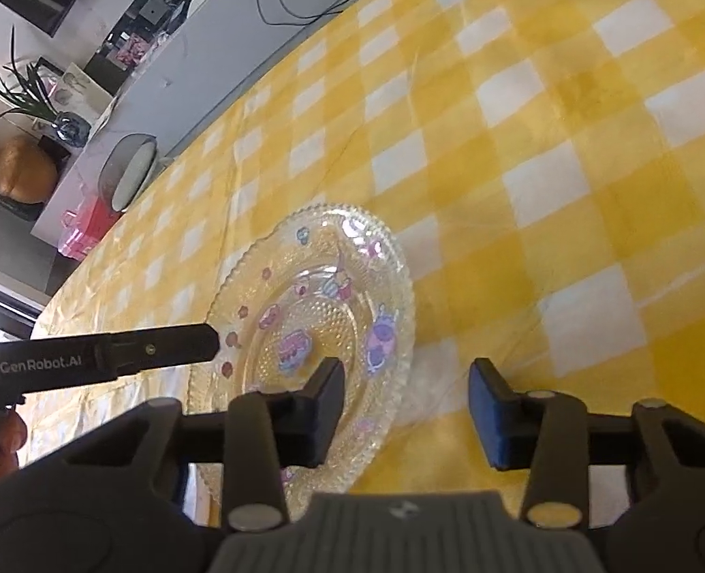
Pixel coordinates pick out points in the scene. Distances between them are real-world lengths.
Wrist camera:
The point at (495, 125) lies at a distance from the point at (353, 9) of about 0.22 m.
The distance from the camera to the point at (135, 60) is 1.82 m.
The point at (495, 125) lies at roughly 0.20 m from the camera.
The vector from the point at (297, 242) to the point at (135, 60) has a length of 2.00 m.
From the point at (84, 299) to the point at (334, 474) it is 0.49 m.
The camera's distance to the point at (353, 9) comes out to 0.36 m.
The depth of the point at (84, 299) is 0.56 m.
